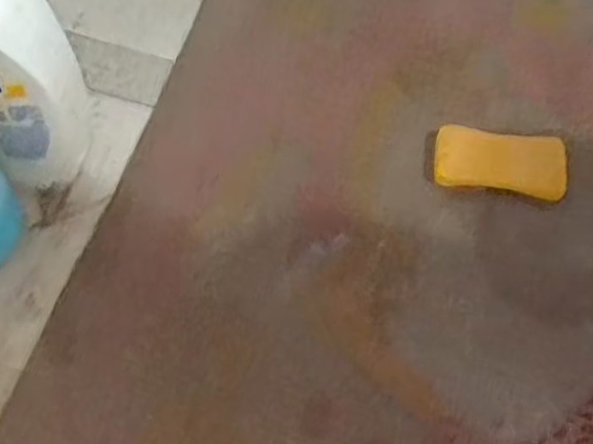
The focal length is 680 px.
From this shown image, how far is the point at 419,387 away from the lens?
0.472m

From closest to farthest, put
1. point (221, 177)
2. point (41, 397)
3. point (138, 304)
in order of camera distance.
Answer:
point (41, 397)
point (138, 304)
point (221, 177)

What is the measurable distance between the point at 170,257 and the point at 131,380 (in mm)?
102

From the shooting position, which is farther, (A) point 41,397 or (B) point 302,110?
(B) point 302,110

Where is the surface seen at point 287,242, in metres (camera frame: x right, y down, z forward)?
(-0.007, 0.016, 0.530)

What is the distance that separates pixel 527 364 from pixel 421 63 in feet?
0.949

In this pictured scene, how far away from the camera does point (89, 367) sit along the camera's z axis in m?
0.473

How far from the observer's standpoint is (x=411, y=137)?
59.0 cm

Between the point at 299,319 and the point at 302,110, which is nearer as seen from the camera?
the point at 299,319

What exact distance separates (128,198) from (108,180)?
26mm

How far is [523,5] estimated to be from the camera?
67.6 cm

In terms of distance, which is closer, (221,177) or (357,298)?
(357,298)

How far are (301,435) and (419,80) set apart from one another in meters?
0.336

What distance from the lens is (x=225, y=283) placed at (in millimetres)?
510

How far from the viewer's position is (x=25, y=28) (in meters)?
0.439

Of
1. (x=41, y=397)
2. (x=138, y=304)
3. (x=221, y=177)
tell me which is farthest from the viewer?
(x=221, y=177)

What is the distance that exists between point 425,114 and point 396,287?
0.570 feet

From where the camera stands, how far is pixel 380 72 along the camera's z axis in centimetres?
62.0

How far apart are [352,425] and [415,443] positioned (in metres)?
0.043

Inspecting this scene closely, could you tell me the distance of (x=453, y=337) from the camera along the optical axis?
19.49 inches

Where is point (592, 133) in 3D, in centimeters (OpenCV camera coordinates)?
(26.3, -7.9, 60.3)

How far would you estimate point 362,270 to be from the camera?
521mm

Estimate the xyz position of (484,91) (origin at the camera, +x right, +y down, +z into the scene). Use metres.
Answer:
(0.171, -0.119, 0.618)
